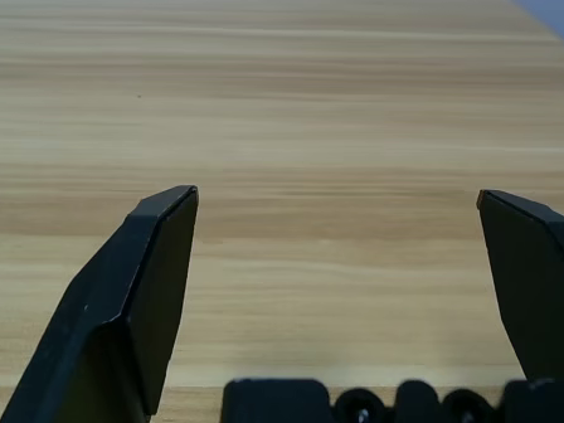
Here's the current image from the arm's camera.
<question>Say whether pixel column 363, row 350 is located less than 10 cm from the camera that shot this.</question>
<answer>No</answer>
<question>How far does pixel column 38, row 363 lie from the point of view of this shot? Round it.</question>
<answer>About 7 cm</answer>
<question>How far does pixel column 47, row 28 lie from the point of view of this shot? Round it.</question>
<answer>About 43 cm</answer>
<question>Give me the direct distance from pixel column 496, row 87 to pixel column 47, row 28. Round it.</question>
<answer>About 38 cm</answer>
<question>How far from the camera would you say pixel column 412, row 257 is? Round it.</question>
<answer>About 23 cm</answer>
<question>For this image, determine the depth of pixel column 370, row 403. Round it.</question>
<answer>About 6 cm</answer>
